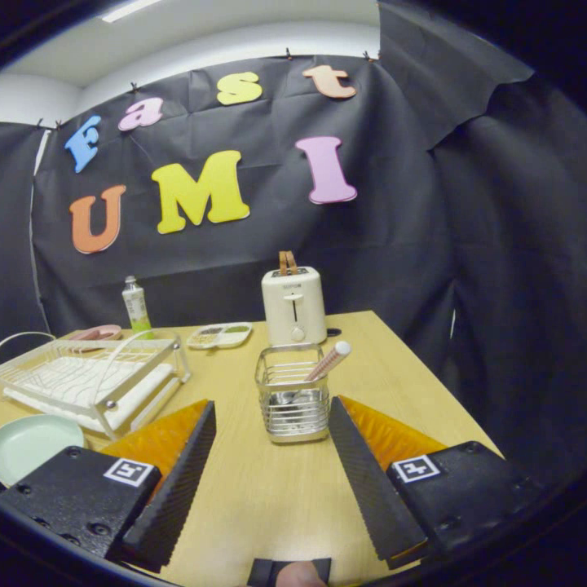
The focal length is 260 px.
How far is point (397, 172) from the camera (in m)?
0.706
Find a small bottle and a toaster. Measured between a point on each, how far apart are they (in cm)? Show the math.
Small bottle: pixel (135, 305), depth: about 64.6 cm
Toaster: pixel (294, 305), depth: about 50.3 cm
Offset in the image plane: about 41.4 cm
Depth offset = 64.6 - 50.3 = 14.3 cm
Straight-line distance = sqrt(offset in the image plane^2 + depth offset^2) = sqrt(41.4^2 + 14.3^2) = 43.8 cm
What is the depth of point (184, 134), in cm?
76.5
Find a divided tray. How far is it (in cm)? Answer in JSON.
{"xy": [220, 334], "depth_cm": 67.2}
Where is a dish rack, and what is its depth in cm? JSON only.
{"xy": [90, 379], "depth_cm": 40.0}
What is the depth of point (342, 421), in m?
0.122
